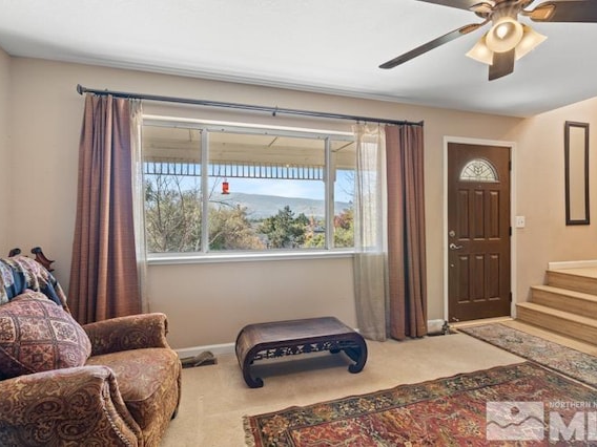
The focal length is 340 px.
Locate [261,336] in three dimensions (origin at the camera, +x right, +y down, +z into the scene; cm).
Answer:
(-28, 87, 264)

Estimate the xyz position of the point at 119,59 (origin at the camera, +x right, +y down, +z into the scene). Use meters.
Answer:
(-1.41, -1.30, 2.77)

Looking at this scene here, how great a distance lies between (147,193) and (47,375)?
1936 mm

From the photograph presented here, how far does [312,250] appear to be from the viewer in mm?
3530

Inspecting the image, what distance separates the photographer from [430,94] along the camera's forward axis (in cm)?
343

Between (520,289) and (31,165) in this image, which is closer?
(31,165)

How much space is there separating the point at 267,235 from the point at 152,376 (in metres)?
1.87

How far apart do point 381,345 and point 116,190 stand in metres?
2.73

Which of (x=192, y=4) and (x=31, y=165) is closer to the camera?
(x=192, y=4)

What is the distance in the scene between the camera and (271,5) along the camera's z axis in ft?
6.67

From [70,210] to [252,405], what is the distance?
2078mm

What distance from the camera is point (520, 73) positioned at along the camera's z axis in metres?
2.88

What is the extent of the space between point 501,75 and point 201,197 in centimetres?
253

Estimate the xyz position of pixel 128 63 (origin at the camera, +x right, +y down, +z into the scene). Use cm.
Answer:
(-137, -130, 283)

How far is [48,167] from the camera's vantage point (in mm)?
2785

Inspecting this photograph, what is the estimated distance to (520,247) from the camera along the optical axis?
410 centimetres

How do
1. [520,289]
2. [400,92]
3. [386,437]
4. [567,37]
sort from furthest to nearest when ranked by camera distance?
[520,289] → [400,92] → [567,37] → [386,437]

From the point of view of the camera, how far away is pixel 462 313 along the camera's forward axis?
155 inches

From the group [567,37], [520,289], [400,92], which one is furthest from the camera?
[520,289]

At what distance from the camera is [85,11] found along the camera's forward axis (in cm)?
213

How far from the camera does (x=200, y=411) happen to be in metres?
2.23

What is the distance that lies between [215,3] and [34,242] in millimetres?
2252

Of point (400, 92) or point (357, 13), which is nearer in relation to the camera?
point (357, 13)
